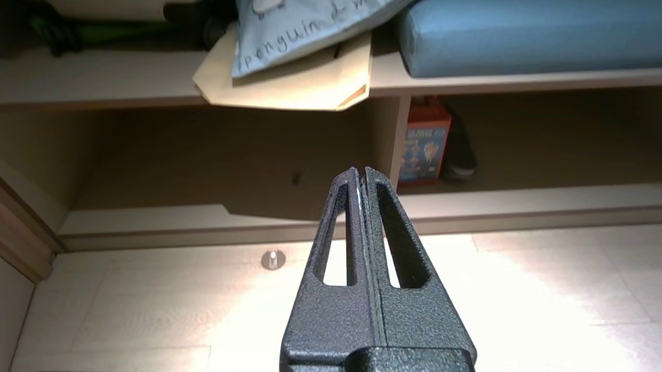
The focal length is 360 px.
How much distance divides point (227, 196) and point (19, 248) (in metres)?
0.47

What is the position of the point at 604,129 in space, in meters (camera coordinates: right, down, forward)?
(0.793, -0.162, 1.046)

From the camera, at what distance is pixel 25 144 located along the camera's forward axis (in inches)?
30.92

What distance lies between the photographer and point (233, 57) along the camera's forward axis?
2.146 feet

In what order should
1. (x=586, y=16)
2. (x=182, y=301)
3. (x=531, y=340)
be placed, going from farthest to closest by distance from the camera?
(x=182, y=301), (x=531, y=340), (x=586, y=16)

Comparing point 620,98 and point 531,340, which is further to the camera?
point 620,98

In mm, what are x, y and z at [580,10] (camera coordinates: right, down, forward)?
(402, -283, 588)

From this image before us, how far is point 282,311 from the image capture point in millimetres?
776

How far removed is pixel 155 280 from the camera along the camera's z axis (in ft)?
2.77

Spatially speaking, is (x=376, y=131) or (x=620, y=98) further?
(x=620, y=98)

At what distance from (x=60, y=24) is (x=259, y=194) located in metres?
0.52

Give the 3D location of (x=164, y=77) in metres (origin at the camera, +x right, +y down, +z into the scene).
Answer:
(-0.298, -0.193, 0.645)

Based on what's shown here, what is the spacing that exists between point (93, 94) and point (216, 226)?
0.38m

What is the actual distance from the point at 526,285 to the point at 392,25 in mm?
637

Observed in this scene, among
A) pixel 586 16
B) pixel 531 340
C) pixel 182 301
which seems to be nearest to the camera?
pixel 586 16

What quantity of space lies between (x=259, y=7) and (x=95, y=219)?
654mm

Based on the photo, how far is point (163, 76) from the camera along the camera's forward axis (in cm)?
65.1

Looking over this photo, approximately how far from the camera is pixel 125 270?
34.04 inches

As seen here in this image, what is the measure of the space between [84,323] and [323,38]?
2.578 ft

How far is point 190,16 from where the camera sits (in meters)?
0.65

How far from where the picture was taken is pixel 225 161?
100.5cm

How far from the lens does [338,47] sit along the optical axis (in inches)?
26.57

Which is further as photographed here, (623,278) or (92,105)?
(623,278)
